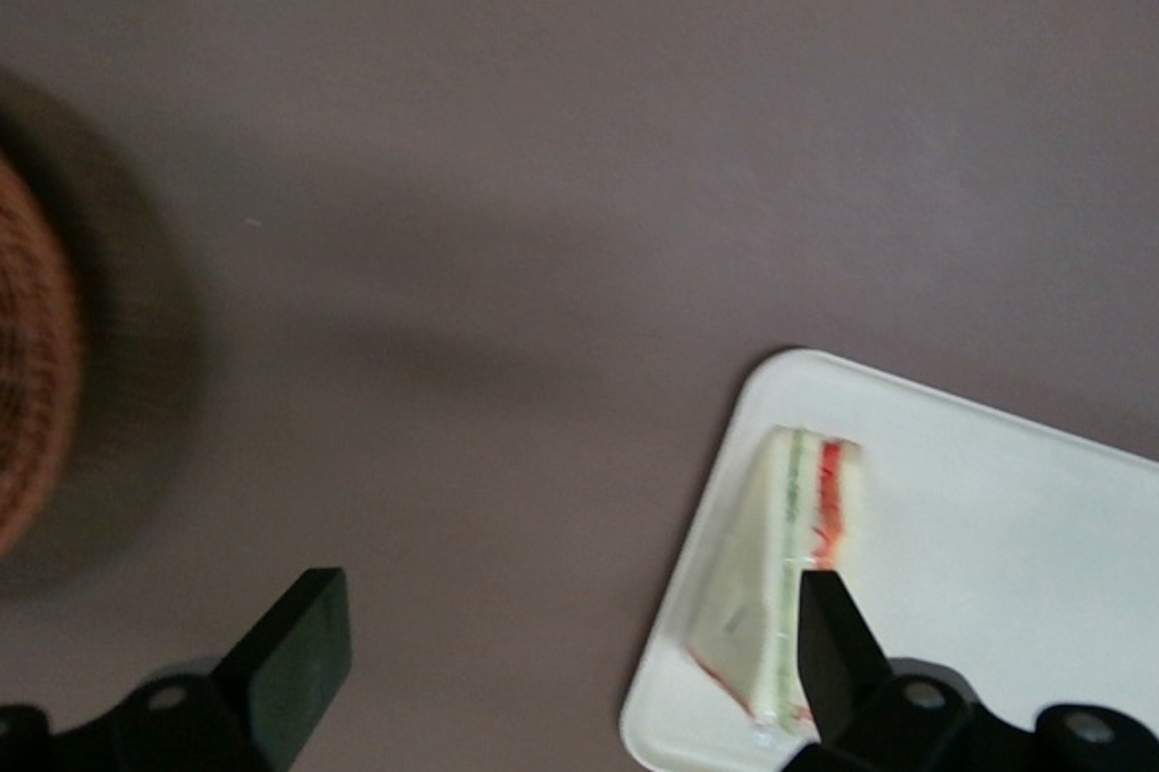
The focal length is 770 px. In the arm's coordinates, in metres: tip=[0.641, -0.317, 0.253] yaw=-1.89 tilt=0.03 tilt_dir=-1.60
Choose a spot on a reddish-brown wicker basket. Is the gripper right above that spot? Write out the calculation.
Reddish-brown wicker basket: at (32, 387)
Where the gripper would land: (600, 361)
Gap right in the image ≈ -0.272 m
Gap up in the image ≈ -0.002 m
Image right, in the arm's axes = (cos(yaw), sin(yaw)) = (cos(-1.89), sin(-1.89)) = (-0.314, -0.949)
Image up, in the arm's axes = (-sin(yaw), cos(yaw)) = (0.949, -0.314)
Move = gap right · image right + gap up · image up = -0.272 · (-0.314, -0.949) + (-0.002) · (0.949, -0.314) = (0.084, 0.259) m
Goal = tip + move = (0.641, -0.317) + (0.084, 0.259) = (0.725, -0.058) m
Distance to move = √(0.084² + 0.259²) = 0.272 m
Lined up (within 0.02 m)? 0.272 ≥ 0.02, so no
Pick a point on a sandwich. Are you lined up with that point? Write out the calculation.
Sandwich: at (780, 571)
Where the gripper would land: (600, 361)
Gap right in the image ≈ 0.088 m
Gap up in the image ≈ -0.097 m
Image right, in the arm's axes = (cos(yaw), sin(yaw)) = (cos(-1.89), sin(-1.89)) = (-0.314, -0.949)
Image up, in the arm's axes = (-sin(yaw), cos(yaw)) = (0.949, -0.314)
Move = gap right · image right + gap up · image up = 0.088 · (-0.314, -0.949) + (-0.097) · (0.949, -0.314) = (-0.120, -0.053) m
Goal = tip + move = (0.641, -0.317) + (-0.120, -0.053) = (0.521, -0.370) m
Distance to move = √((-0.120)² + (-0.053)²) = 0.131 m
Lined up (within 0.02 m)? 0.131 ≥ 0.02, so no
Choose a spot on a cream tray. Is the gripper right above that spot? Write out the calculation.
Cream tray: at (1067, 583)
Where the gripper would land: (600, 361)
Gap right in the image ≈ 0.265 m
Gap up in the image ≈ -0.135 m
Image right, in the arm's axes = (cos(yaw), sin(yaw)) = (cos(-1.89), sin(-1.89)) = (-0.314, -0.949)
Image up, in the arm's axes = (-sin(yaw), cos(yaw)) = (0.949, -0.314)
Move = gap right · image right + gap up · image up = 0.265 · (-0.314, -0.949) + (-0.135) · (0.949, -0.314) = (-0.211, -0.209) m
Goal = tip + move = (0.641, -0.317) + (-0.211, -0.209) = (0.430, -0.526) m
Distance to move = √((-0.211)² + (-0.209)²) = 0.297 m
Lined up (within 0.02 m)? 0.297 ≥ 0.02, so no
